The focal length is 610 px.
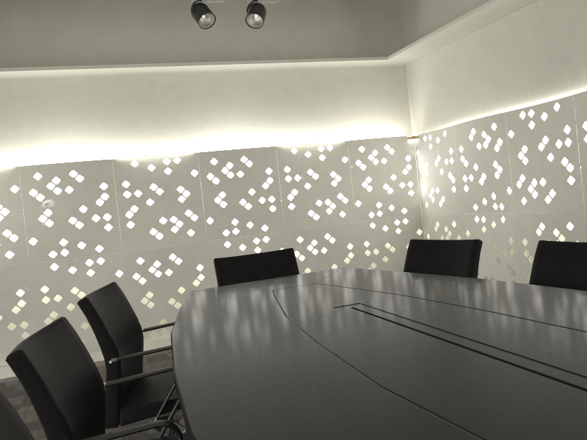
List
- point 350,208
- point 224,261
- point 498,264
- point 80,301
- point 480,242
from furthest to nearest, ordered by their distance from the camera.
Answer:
point 350,208 → point 498,264 → point 224,261 → point 480,242 → point 80,301

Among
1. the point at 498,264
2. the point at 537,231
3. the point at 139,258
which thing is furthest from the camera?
the point at 139,258

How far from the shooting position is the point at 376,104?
5.05 meters

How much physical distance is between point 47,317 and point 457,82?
3366 mm

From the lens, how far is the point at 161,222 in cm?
453

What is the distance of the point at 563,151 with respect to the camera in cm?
343

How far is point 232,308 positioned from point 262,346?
596mm

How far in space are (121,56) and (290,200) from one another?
1645mm

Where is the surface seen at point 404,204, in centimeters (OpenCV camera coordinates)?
(91, -13, 499)

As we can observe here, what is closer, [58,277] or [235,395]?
[235,395]

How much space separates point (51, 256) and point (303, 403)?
3.64 m

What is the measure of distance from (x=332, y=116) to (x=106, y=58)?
1.77 meters

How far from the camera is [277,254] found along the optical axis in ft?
10.2

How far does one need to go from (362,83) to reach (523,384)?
4.22m

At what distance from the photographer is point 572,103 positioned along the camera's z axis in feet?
10.9

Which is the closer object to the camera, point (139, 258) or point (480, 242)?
point (480, 242)

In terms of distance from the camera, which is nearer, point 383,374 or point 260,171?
point 383,374

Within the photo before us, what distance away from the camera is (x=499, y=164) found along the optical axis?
3.98 m

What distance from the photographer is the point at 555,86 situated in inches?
138

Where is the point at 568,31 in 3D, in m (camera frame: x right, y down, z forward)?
(1.55, -1.06, 3.37)

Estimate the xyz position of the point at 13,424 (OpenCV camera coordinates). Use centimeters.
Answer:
(-47, 34, 104)

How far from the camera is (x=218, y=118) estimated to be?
15.3ft

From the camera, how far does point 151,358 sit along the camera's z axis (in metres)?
4.31
